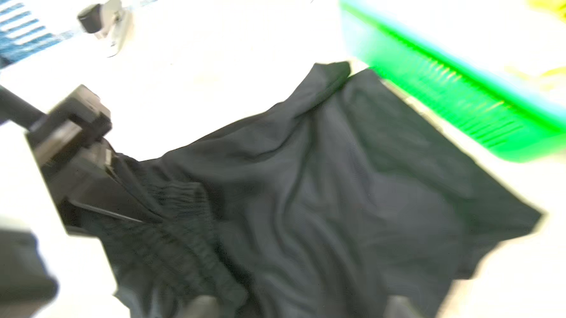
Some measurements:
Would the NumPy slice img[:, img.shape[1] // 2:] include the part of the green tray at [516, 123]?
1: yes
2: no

1: yes

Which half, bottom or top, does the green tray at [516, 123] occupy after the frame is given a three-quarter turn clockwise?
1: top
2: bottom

1: top

